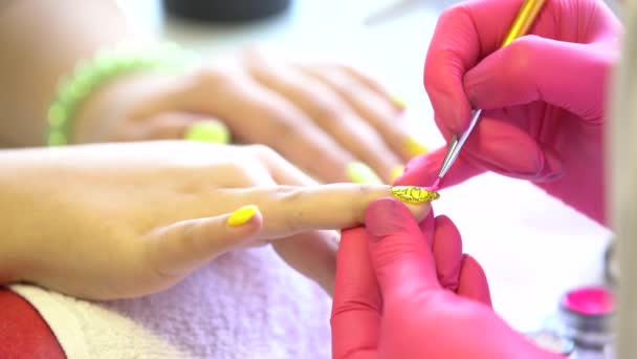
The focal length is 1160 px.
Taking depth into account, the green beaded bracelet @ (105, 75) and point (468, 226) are 17.3 centimeters apart.
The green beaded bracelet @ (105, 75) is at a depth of 50.7 centimeters.
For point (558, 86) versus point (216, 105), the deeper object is point (216, 105).
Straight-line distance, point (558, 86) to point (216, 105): 17.4 centimeters.
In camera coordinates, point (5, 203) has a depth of 36.5 centimeters.
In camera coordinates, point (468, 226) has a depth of 45.3 centimeters.
